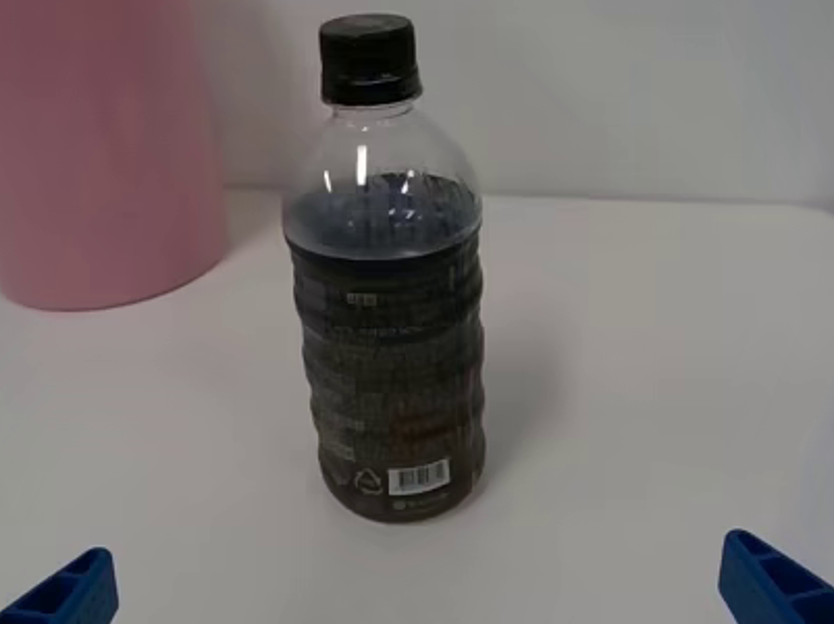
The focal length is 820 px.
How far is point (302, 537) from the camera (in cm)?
31.9
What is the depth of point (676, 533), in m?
0.31
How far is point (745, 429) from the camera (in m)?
0.36
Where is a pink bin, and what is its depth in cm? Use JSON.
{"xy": [80, 78], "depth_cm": 41.3}
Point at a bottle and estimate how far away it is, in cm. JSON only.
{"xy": [387, 288], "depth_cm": 26.4}
